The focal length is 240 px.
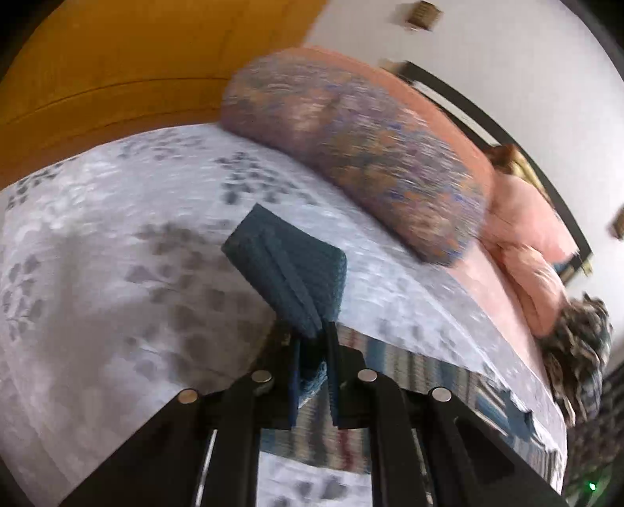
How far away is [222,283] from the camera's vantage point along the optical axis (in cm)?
22.5

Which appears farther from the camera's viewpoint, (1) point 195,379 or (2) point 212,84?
(2) point 212,84

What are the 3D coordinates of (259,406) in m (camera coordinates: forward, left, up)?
(0.063, 0.016, -0.047)

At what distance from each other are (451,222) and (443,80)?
145.5 cm

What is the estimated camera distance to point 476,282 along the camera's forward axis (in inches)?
21.21

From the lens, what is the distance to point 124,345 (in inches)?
5.58

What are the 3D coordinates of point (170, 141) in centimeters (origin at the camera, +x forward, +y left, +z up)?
(37.0, 26.7, 21.6)

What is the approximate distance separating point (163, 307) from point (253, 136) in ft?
1.30

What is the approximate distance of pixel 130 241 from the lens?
202 millimetres

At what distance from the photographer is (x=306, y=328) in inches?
4.27

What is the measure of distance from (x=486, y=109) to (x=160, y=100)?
1.98m

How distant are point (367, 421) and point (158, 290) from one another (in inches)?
8.04

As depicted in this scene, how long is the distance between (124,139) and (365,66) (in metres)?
0.50

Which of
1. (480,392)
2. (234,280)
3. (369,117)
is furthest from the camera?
(369,117)

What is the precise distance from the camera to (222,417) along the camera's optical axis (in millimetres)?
52

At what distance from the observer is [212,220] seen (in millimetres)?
273

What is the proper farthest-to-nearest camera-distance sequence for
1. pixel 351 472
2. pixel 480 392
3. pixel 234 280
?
pixel 480 392 → pixel 234 280 → pixel 351 472

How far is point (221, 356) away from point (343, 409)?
0.484 ft

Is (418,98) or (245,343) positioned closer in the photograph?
(245,343)

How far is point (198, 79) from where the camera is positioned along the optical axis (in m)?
1.10

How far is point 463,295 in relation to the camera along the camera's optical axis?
1.442 feet

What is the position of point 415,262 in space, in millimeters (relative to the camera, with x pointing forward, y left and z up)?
(419, -190, -15)

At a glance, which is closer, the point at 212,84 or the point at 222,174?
the point at 222,174
